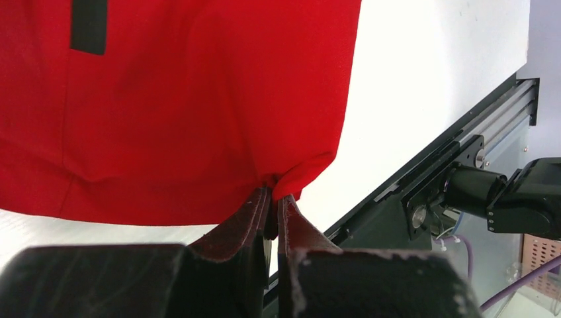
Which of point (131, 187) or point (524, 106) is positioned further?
point (524, 106)

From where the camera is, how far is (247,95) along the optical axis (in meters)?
0.16

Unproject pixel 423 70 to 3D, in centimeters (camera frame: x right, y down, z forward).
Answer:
(16.0, -10.6, 32.9)

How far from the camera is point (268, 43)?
155mm

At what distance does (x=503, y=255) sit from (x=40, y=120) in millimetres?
818

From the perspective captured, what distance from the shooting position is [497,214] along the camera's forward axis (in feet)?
1.08

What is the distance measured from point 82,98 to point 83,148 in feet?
0.09

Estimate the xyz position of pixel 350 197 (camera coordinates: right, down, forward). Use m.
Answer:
(0.069, 0.036, 0.303)

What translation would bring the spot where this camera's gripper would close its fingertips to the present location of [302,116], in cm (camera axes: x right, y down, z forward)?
(1.5, -4.2, 1.1)

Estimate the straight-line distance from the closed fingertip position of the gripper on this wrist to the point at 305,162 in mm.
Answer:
26

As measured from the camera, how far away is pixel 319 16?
0.514ft

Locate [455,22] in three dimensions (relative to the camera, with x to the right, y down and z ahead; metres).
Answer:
(0.207, -0.170, 0.344)

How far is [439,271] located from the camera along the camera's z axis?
0.03 metres

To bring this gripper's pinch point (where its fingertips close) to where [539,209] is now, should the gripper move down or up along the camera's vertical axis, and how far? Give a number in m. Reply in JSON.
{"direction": "down", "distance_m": 0.033}

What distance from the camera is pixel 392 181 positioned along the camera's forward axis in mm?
350

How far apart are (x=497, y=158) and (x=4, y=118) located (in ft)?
2.06

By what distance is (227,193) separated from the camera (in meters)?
0.20

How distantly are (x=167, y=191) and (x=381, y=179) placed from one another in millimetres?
233

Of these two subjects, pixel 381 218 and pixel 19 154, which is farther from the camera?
pixel 381 218

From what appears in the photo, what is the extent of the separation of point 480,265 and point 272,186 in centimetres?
60.6

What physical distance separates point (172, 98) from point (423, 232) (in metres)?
0.37

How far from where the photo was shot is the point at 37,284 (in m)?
0.03

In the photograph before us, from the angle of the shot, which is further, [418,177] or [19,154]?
[418,177]

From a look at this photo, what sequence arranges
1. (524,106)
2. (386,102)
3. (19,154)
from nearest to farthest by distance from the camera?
(19,154), (386,102), (524,106)

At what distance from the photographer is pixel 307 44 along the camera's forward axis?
0.516ft

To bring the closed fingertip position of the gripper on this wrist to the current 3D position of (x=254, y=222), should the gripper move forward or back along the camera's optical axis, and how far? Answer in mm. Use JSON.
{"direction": "back", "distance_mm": 55}

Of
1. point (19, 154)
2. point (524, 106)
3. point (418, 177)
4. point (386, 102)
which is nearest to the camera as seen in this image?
point (19, 154)
